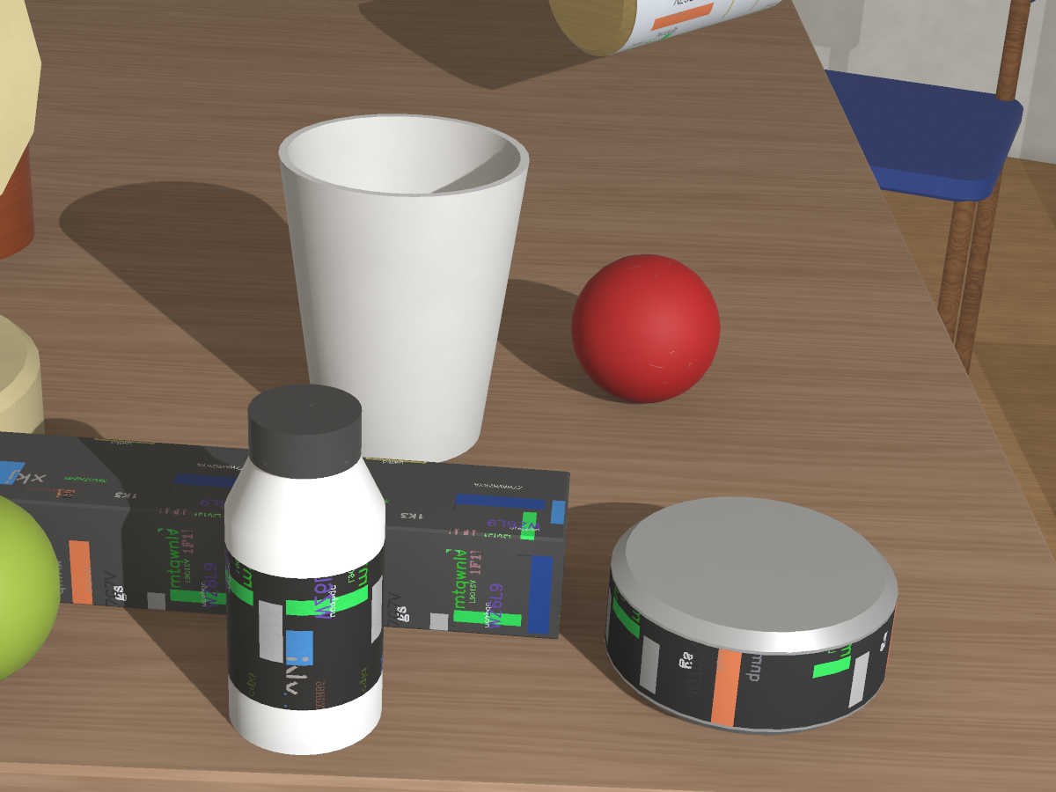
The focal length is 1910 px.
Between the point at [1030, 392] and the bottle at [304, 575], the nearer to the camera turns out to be the bottle at [304, 575].
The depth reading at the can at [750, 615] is 539 mm.
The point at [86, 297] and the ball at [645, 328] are 249 mm apart.
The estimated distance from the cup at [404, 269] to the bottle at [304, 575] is 162 mm.
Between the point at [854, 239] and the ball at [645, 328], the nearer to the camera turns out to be the ball at [645, 328].
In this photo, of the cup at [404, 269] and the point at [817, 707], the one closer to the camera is the point at [817, 707].
